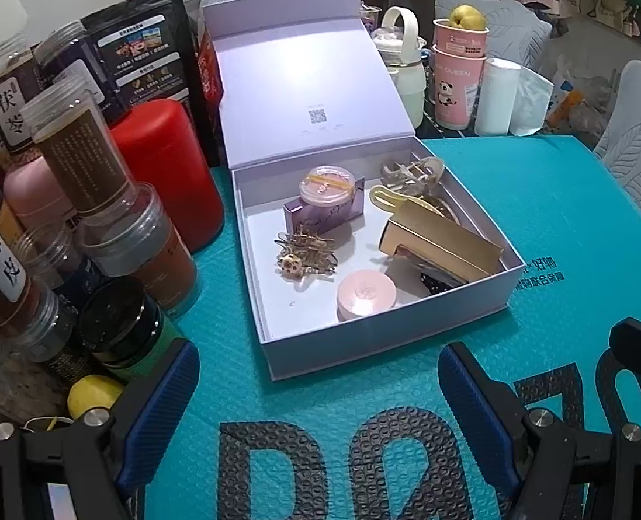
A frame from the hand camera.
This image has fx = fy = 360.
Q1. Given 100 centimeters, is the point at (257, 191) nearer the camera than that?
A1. yes

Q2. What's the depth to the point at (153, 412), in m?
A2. 0.082 meters

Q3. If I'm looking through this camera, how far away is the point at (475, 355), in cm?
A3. 27.5 centimeters

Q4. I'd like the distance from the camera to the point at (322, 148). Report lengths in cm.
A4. 39.0 centimeters

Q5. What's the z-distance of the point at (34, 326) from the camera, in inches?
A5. 7.8 inches

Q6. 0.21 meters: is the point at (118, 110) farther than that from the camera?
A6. yes

